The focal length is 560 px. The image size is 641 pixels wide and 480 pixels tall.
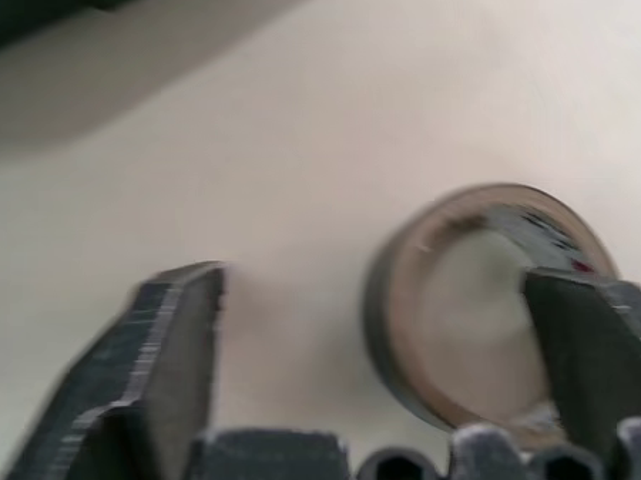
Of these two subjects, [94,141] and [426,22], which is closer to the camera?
[94,141]

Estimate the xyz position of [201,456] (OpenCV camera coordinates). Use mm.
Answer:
(-12, 21, 54)

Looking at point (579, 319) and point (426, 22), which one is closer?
point (579, 319)

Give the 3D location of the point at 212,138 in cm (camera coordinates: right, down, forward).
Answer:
(-2.1, -2.0, 11.4)

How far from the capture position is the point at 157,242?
10.8cm

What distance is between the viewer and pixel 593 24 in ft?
0.474

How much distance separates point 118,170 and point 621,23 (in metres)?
0.130

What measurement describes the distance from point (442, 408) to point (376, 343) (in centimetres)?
1.7

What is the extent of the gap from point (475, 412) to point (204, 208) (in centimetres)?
6.7

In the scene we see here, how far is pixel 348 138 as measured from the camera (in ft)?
0.395

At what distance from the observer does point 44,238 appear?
103 mm

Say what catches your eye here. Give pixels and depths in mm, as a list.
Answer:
- tape roll (477, 304): 120 mm

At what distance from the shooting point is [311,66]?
12.3 cm

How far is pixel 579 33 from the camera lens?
143mm

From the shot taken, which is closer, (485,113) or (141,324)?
(141,324)

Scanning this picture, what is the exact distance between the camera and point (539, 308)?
0.103 metres

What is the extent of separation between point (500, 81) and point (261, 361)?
0.278 ft

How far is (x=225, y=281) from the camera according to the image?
108 mm
